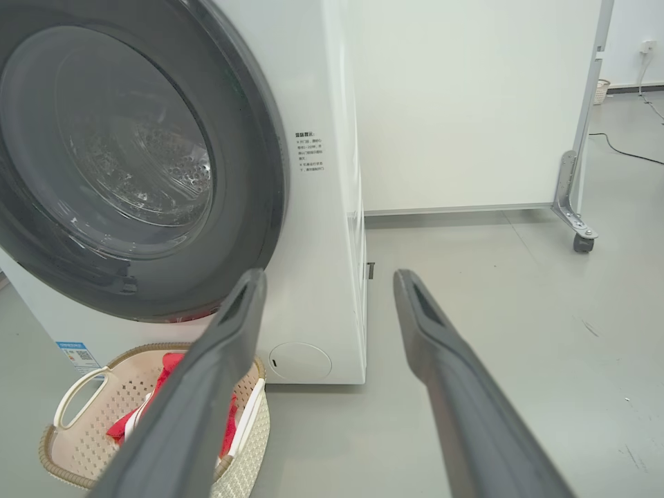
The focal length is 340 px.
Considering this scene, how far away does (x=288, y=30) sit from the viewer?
296mm

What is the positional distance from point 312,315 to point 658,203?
1170 mm

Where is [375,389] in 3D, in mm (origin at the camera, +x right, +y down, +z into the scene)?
(72, 235, 576)

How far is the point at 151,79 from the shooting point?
0.346 metres

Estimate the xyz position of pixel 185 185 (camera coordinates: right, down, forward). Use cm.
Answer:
(-18.8, -8.2, 42.8)

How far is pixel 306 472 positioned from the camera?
0.471 m

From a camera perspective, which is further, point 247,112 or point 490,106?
point 490,106

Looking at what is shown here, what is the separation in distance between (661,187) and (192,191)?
142.3 centimetres

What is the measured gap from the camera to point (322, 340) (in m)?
0.502

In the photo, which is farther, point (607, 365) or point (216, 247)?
point (607, 365)

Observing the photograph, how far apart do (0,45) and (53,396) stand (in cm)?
61.9

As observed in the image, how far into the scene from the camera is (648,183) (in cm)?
114.6

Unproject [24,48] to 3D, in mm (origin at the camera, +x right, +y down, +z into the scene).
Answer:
(-326, -213, 329)

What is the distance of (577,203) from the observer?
94.0cm

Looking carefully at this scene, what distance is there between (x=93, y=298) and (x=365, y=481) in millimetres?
443

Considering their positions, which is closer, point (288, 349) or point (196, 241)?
point (196, 241)

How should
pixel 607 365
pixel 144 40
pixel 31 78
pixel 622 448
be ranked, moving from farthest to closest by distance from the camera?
pixel 607 365 → pixel 622 448 → pixel 31 78 → pixel 144 40

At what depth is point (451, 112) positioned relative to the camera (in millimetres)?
832

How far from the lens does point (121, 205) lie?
46.3 cm

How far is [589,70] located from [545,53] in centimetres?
10.7

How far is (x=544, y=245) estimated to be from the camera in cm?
89.6

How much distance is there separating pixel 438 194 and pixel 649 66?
2.523 m

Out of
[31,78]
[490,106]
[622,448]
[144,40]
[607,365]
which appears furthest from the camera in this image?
[490,106]
